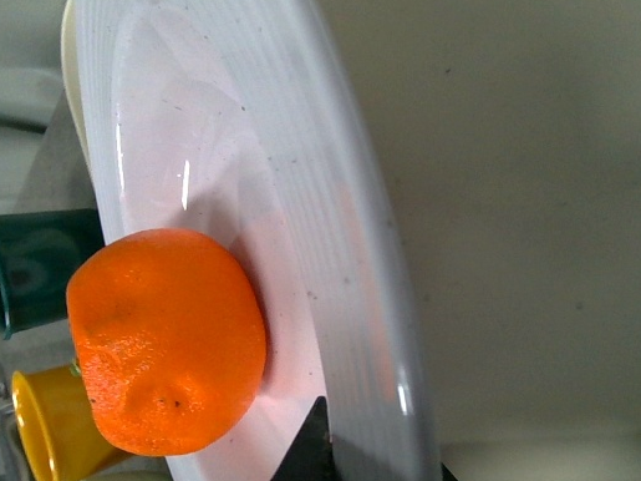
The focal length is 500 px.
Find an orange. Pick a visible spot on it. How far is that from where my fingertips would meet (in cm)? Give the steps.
Where the fingertips would meet: pixel (334, 407), depth ≈ 10.0 cm
Orange: pixel (166, 320), depth ≈ 14.0 cm
Forward = object depth − fingertip depth = 14.0 − 10.0 = 4.0 cm
Right of the fingertips ≈ -4.4 cm
Down from the fingertips ≈ -1.6 cm
Distance = √(forward² + right² + down²) = √(4.0² + (-4.4)² + (-1.6)²) = 6.2 cm
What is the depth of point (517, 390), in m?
0.115
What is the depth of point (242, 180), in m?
0.155
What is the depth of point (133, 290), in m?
0.142
